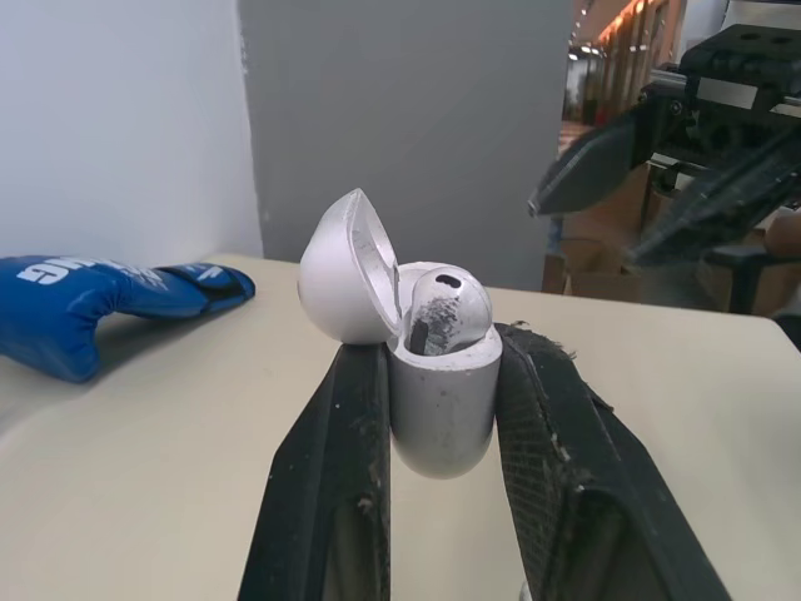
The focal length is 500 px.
### For someone standing across from the camera and looking straight back at it, is the blue boxing glove near (54, 297) to the left or right of the lid near (348, 263)?
right

### In a left-right mirrored copy of the photo, which side of the blue boxing glove near (54, 297) is the lid near (348, 263) on, right or left?
left

